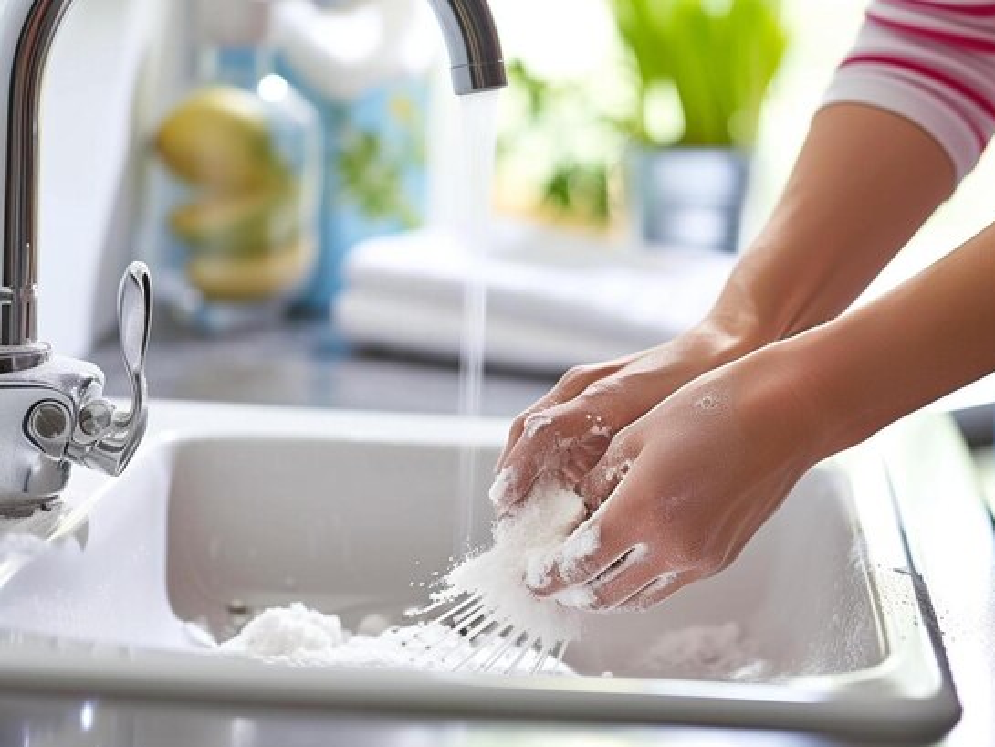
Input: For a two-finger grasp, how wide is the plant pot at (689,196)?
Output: 11 centimetres
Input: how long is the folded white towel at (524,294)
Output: 32 centimetres
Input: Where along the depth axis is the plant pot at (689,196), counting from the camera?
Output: 229 centimetres
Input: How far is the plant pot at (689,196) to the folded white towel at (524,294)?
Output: 33 centimetres
